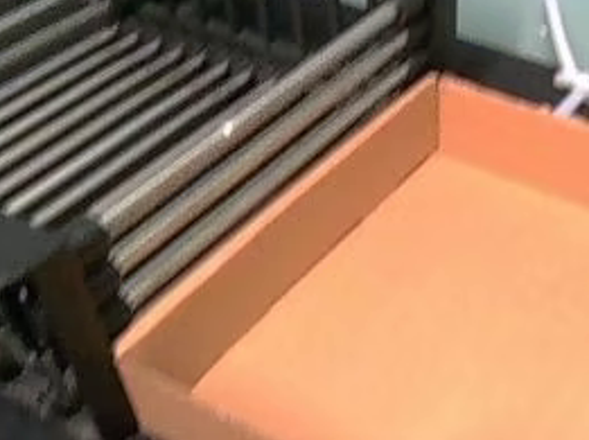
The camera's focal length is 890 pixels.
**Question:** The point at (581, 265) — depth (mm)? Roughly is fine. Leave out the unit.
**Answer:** 351

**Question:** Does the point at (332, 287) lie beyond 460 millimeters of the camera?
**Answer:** No.

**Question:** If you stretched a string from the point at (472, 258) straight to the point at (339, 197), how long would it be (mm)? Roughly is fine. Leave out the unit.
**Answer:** 60

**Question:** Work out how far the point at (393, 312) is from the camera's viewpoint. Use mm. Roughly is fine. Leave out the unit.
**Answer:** 343

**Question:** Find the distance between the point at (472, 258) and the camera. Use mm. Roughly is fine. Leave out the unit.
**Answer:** 362

